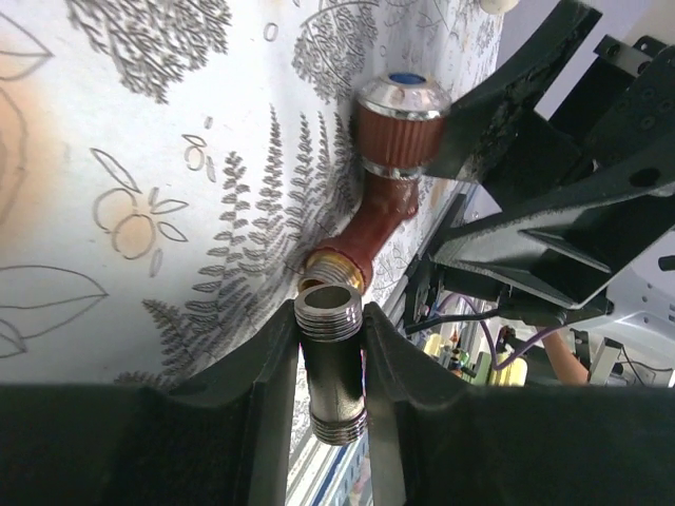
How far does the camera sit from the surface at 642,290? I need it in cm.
It's 36.4 centimetres away.
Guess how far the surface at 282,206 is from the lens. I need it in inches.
I'd say 5.6 inches.
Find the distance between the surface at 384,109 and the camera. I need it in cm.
Somewhere near 15.7 centimetres.
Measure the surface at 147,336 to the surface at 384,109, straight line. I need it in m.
Close to 0.115 metres.
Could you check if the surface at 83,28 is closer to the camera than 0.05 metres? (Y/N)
N
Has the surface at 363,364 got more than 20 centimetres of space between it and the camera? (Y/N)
N
